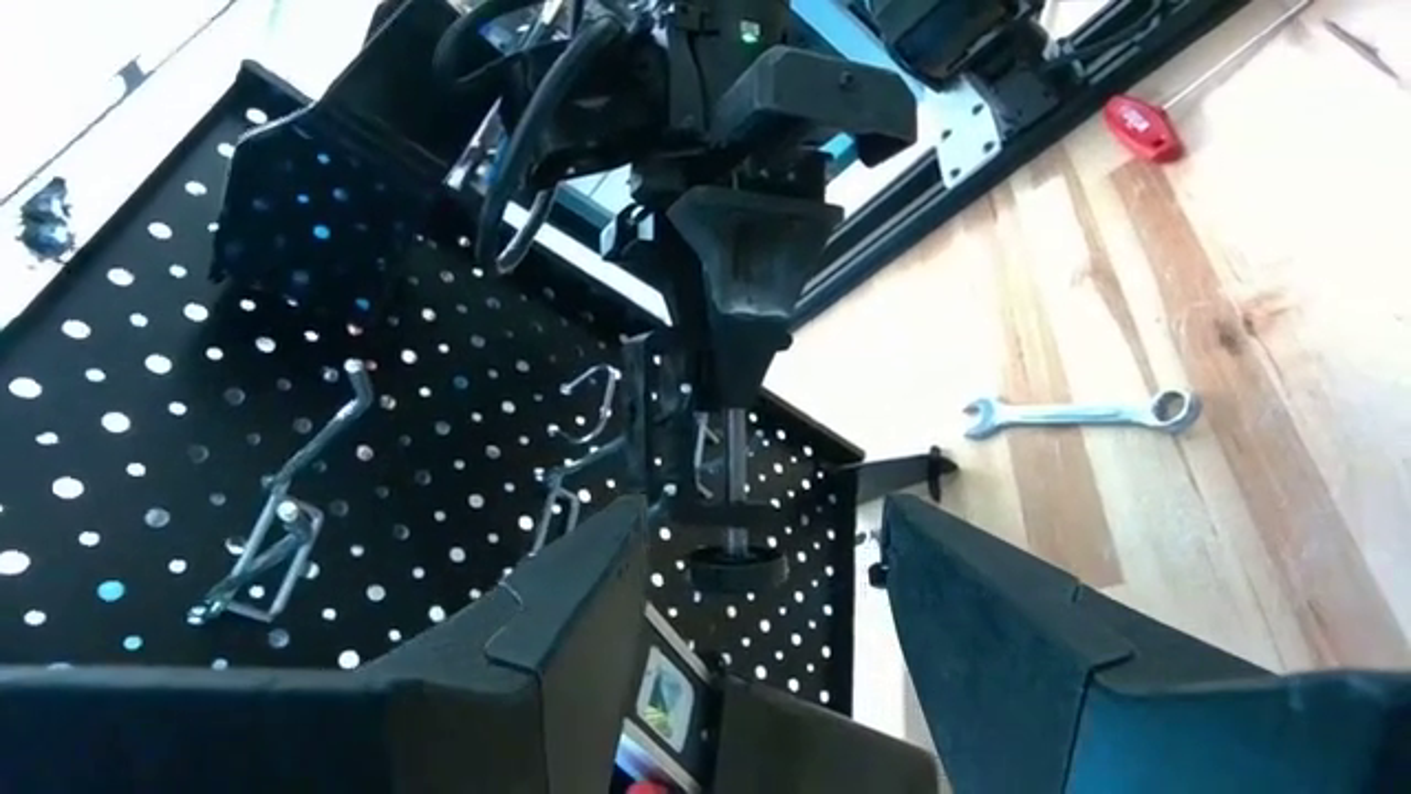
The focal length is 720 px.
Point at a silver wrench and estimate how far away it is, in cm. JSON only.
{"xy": [1083, 413], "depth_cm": 38.8}
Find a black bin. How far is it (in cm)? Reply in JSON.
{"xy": [728, 706], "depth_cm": 24.9}
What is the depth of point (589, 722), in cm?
7.1
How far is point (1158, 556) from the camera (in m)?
0.327
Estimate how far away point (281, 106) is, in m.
0.307
